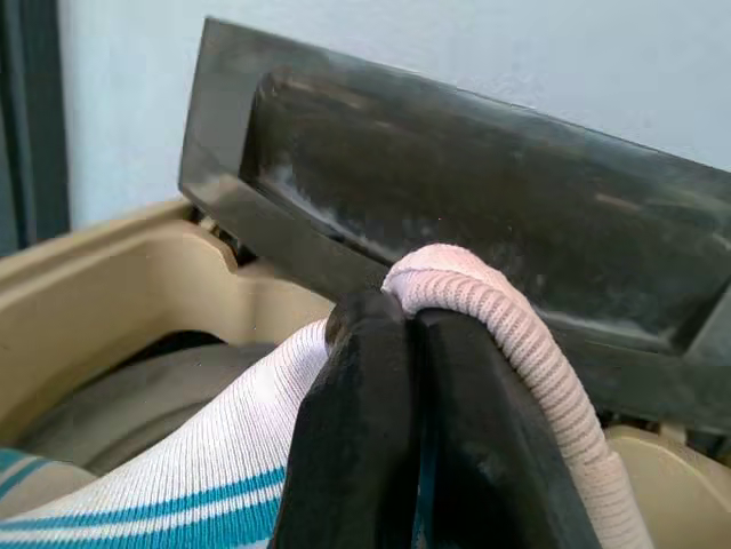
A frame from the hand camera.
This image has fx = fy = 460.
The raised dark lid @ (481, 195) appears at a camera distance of 32.0 cm.
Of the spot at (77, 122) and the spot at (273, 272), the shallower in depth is the spot at (273, 272).
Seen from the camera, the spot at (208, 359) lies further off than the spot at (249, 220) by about 6.2 cm.
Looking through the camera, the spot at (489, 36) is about 45.1 cm away.
